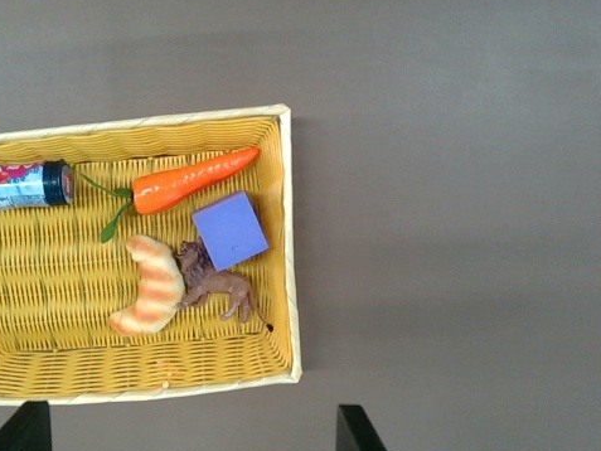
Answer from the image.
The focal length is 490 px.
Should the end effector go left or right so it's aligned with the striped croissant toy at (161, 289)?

left

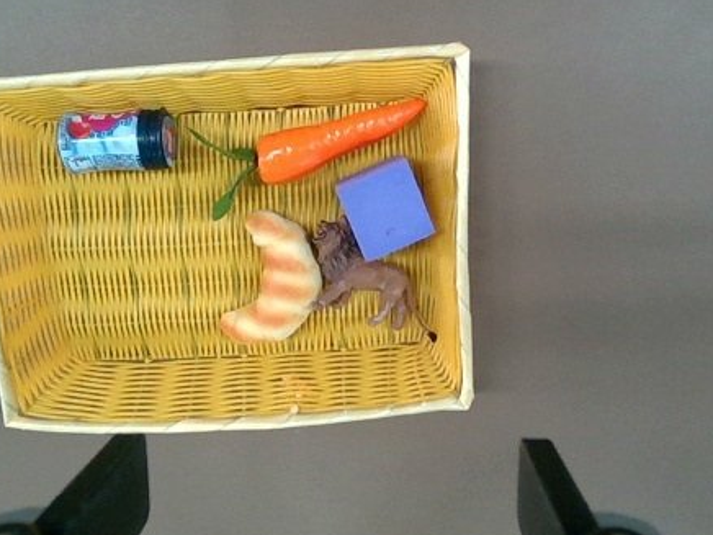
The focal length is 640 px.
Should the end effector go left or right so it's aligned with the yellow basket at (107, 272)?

left

